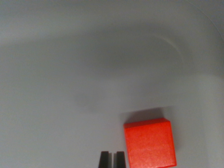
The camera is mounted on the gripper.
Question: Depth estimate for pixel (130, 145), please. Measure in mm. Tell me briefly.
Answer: Its depth is about 200 mm.

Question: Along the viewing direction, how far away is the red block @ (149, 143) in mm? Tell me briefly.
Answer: About 200 mm from the camera.

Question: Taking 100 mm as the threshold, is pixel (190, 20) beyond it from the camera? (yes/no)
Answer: Yes

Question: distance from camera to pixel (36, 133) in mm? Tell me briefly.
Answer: 218 mm, roughly.

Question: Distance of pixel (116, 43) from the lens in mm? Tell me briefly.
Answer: It's about 218 mm away.

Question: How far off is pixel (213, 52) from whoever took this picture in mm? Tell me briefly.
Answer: Somewhere near 220 mm.

